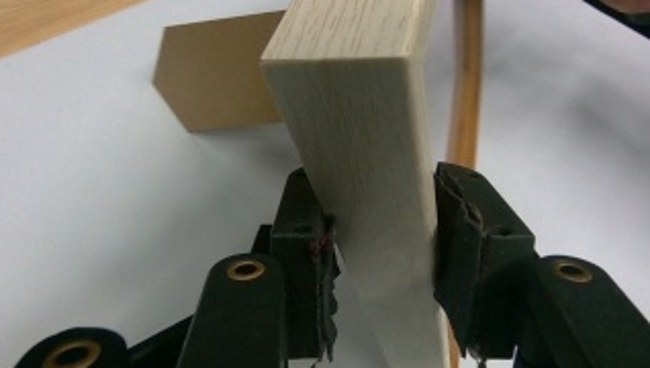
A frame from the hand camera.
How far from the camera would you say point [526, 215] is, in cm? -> 28.2 centimetres.
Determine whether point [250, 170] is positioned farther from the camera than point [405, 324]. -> Yes.
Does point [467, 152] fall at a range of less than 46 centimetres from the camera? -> Yes.
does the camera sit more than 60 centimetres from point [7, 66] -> No.
